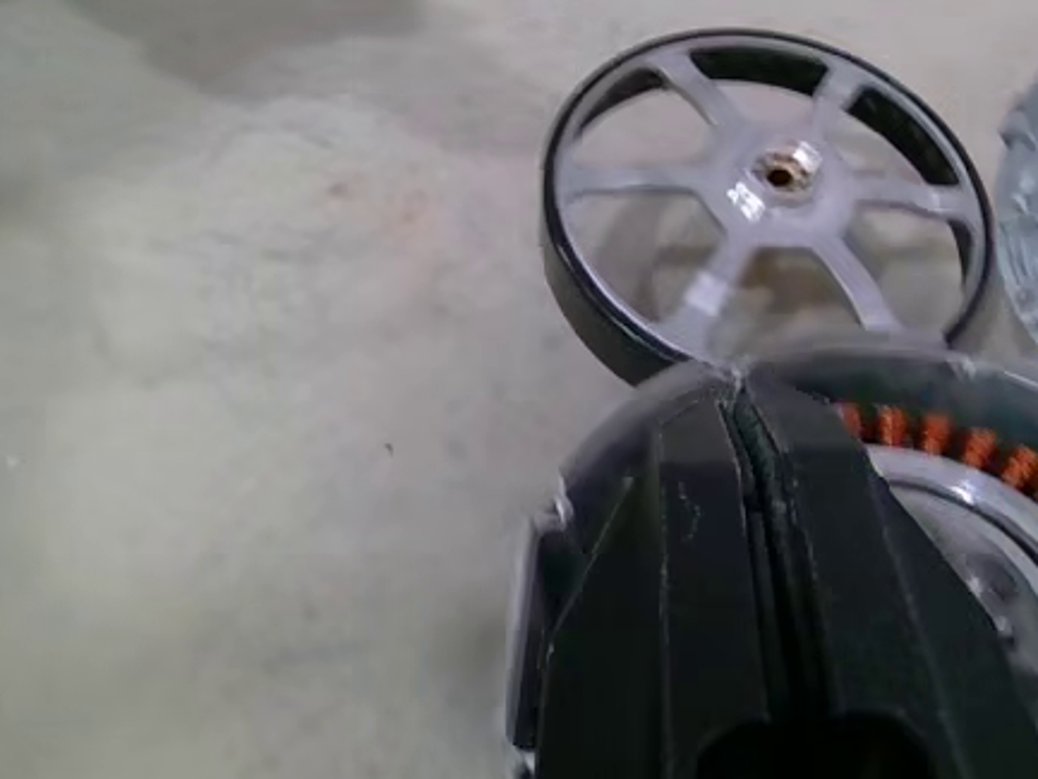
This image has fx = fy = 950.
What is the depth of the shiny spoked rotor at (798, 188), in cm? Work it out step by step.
Actual span ≈ 7.6 cm
Endpoints: (545, 222), (970, 166)
Apparent span = sqrt((970 - 545)^2 + (222 - 166)^2) = 429 px
Depth = focal length * actual span / apparent span = 950 * 7.6 / 429 = 16.8 cm
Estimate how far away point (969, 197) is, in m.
0.166
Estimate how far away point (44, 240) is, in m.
0.209
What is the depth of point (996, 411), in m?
0.129
